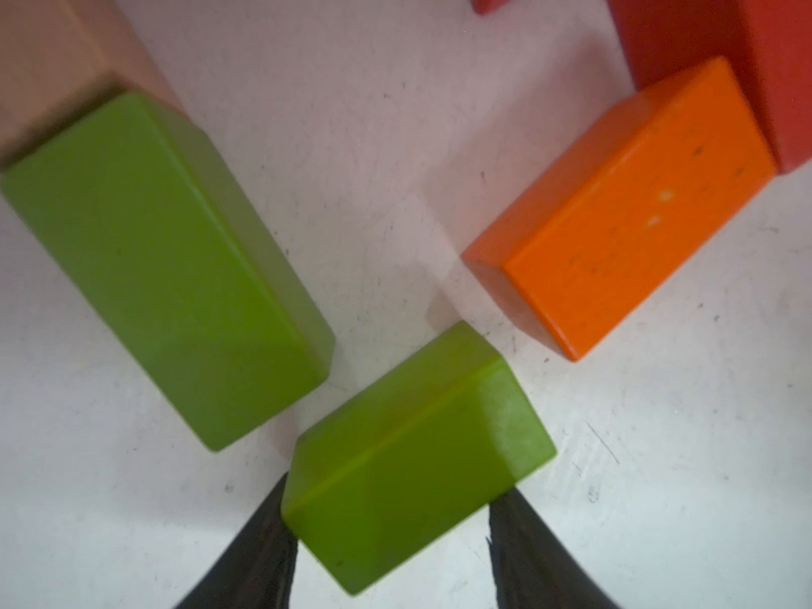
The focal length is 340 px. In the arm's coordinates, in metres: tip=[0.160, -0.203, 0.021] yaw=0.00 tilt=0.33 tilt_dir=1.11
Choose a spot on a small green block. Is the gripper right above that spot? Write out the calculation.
Small green block: at (417, 458)
Going straight down, the gripper lands at: (389, 492)
Gap right in the picture ≈ 0.005 m
Gap up in the picture ≈ 0.019 m
Picture right, in the arm's axes = (cos(yaw), sin(yaw)) = (cos(0.00), sin(0.00)) = (1.000, 0.000)
Picture up, in the arm's axes = (-sin(yaw), cos(yaw)) = (0.000, 1.000)
Move = gap right × picture right + gap up × picture up = 0.005 × (1.000, 0.000) + 0.019 × (0.000, 1.000) = (0.005, 0.019) m
Goal = tip + move = (0.160, -0.203) + (0.005, 0.019) = (0.165, -0.184) m
Length of the move = √(0.005² + 0.019²) = 0.01965 m
Lined up (within 0.02 m)? 0.01965 < 0.02, so yes
